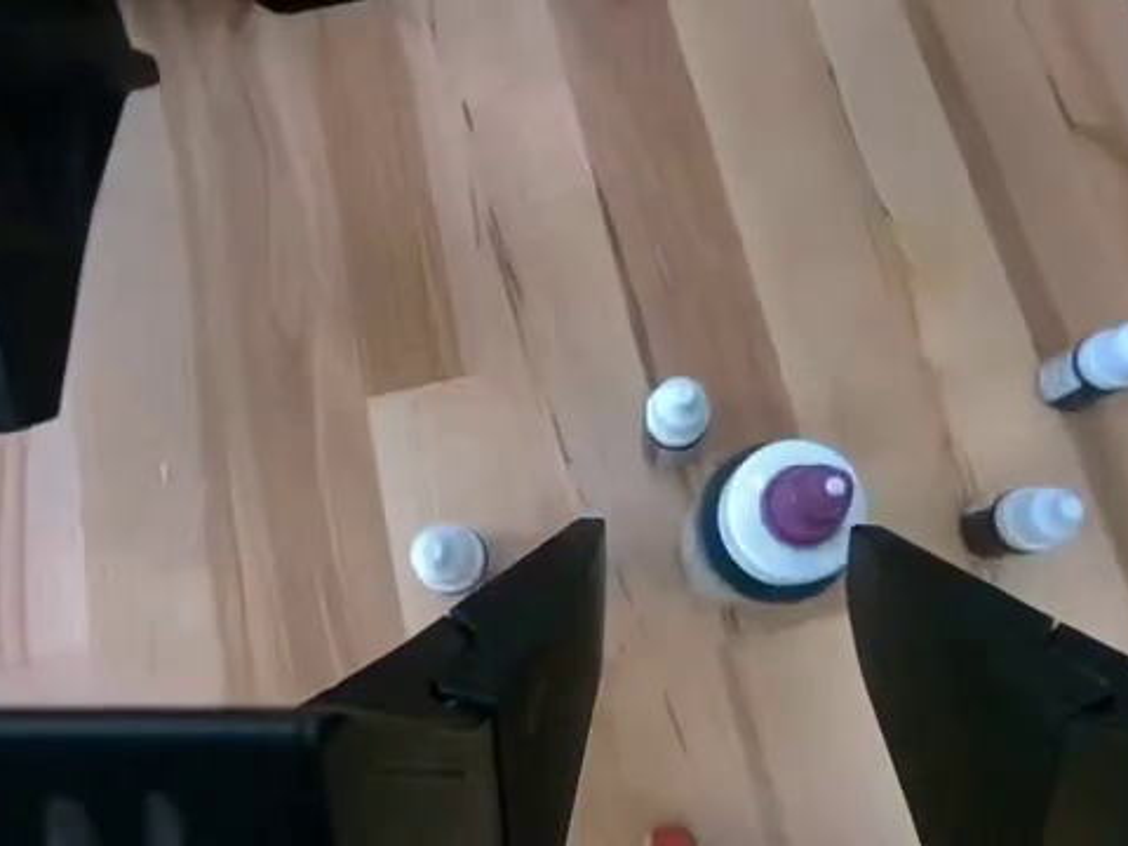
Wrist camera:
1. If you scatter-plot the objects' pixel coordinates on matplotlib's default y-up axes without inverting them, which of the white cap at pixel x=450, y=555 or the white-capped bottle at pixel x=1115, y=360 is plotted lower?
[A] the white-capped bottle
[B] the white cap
A
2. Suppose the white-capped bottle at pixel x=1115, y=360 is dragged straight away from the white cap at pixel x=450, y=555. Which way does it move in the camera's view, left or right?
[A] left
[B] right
B
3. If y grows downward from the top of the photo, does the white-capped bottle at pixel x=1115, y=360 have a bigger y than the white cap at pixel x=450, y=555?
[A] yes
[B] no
B
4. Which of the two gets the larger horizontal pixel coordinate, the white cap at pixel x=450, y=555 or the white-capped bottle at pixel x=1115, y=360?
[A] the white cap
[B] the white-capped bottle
B
